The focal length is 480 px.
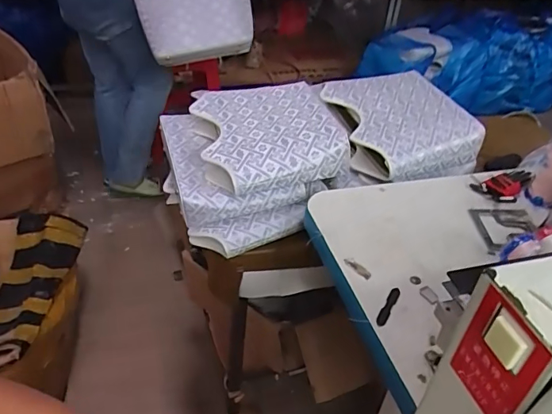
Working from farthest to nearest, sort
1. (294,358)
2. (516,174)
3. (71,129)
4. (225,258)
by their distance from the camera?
(71,129)
(294,358)
(516,174)
(225,258)

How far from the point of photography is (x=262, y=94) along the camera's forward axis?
1.041 m

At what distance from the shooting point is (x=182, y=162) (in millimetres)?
906

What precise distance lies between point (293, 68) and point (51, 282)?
79.34 inches

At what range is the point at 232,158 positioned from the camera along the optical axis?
0.869 metres

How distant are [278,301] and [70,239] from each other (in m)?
0.623

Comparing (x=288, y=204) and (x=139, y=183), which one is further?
(x=139, y=183)

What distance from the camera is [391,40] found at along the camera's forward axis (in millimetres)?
2488

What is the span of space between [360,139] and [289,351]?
0.530m

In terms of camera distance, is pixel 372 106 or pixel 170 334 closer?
pixel 372 106

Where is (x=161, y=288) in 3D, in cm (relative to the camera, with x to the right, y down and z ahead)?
(-38.8, 27.5, 161.3)

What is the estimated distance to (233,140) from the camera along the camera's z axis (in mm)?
907

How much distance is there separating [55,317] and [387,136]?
2.884 ft

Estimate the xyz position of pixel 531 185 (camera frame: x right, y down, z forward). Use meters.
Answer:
(0.469, -0.040, 0.874)

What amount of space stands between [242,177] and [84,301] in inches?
39.74

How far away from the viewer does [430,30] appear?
8.810 feet

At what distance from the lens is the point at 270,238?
858 mm

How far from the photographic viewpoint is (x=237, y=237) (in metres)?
0.840

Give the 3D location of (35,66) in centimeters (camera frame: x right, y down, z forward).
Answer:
(-73.6, -43.0, 145.6)

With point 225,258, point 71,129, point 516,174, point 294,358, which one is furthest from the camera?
point 71,129

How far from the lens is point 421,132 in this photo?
949 mm

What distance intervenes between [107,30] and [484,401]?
1.592 meters

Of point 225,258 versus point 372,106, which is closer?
point 225,258
